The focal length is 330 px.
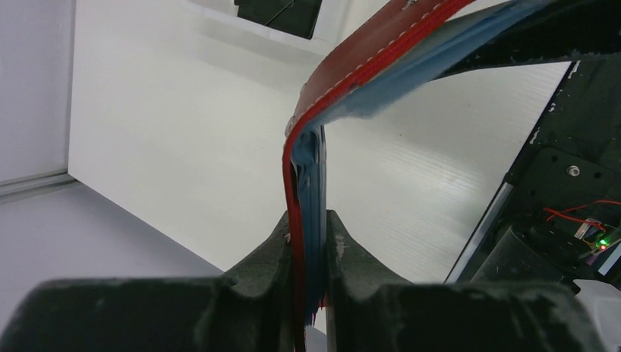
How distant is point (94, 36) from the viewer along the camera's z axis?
1.807 ft

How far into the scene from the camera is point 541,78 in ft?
1.050

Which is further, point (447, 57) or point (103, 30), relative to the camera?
point (103, 30)

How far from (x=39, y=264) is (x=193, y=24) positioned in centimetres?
42.9

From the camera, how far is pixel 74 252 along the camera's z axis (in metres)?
0.542

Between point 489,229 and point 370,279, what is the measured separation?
0.354m

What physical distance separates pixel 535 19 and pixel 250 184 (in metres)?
0.440

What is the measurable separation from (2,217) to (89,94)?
9.91 inches

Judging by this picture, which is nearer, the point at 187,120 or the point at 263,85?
the point at 263,85

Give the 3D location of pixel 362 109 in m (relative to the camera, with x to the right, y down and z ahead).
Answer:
(0.013, -0.017, 0.083)

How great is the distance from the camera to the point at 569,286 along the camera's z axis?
0.214 meters

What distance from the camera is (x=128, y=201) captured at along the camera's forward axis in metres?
0.609

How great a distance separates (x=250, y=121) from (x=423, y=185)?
249mm

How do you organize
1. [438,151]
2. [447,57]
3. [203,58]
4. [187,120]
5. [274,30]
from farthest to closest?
[187,120], [203,58], [438,151], [274,30], [447,57]

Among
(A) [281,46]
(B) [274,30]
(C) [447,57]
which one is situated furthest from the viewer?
(A) [281,46]

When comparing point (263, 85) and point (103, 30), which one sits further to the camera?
point (103, 30)

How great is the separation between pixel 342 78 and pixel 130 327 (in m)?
0.065

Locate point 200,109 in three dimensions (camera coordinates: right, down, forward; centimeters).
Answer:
(-16.6, -10.1, 49.6)

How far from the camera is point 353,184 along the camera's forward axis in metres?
0.426

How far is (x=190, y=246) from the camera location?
1.879 feet

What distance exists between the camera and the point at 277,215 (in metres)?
0.484

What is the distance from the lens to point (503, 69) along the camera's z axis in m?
0.330

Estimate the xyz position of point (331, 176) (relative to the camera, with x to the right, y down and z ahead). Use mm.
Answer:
(28, 0, 434)
